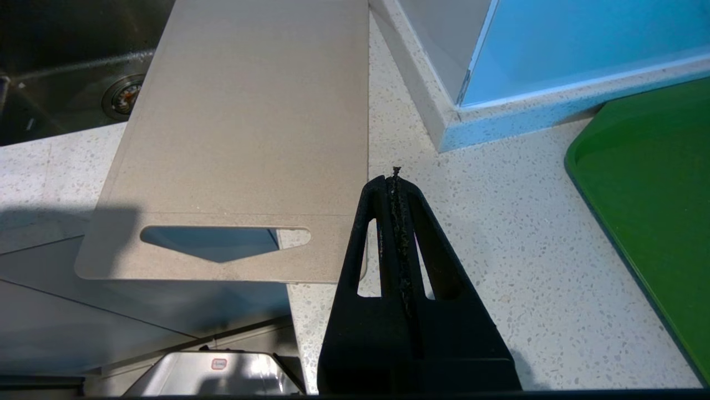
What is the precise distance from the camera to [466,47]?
27.5cm

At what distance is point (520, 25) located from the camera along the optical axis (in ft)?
0.836

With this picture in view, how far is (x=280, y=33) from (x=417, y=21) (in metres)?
0.175

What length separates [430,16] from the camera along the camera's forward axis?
319 mm

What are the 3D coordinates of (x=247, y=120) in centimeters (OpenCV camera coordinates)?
(-11.6, -8.5, 37.1)

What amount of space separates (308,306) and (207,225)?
11.9 centimetres

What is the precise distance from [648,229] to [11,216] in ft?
1.915

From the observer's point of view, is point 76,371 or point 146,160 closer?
point 146,160

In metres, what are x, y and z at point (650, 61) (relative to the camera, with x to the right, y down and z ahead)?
(0.281, -0.134, 0.336)

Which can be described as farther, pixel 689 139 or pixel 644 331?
pixel 689 139

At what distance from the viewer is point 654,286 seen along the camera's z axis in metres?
0.282

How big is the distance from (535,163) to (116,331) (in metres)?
0.854

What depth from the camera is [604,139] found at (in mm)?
345

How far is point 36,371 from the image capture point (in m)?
0.862

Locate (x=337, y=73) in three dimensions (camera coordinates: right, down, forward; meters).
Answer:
(-0.023, -0.144, 0.399)

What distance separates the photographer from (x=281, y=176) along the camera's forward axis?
1.115 feet

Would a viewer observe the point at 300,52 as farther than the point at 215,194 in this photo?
Yes

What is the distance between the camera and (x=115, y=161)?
35.1cm

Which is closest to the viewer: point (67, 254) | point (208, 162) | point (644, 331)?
point (644, 331)

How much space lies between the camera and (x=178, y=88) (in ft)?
1.285

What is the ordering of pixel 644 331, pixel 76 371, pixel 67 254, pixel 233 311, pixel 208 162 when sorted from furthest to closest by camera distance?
pixel 76 371
pixel 233 311
pixel 67 254
pixel 208 162
pixel 644 331

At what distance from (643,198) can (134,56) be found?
0.867 m

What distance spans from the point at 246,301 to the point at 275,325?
34.5 centimetres
